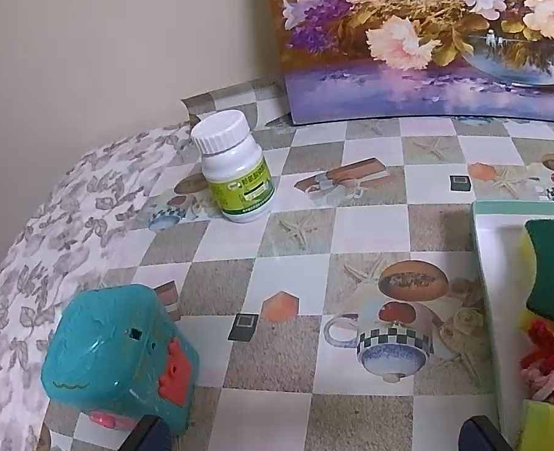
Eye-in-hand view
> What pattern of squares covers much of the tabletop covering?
It has a checked pattern of white and grey-brown squares.
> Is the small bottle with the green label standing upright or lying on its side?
Standing upright
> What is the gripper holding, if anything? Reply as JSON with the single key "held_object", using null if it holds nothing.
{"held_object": null}
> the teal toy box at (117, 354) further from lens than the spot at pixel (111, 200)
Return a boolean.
false
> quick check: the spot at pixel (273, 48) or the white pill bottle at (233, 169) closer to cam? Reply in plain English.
The white pill bottle at (233, 169) sits closer.
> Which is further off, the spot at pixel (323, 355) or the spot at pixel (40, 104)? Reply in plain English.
The spot at pixel (40, 104) is farther.
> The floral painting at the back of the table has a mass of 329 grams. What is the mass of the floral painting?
The floral painting has a mass of 329 grams.
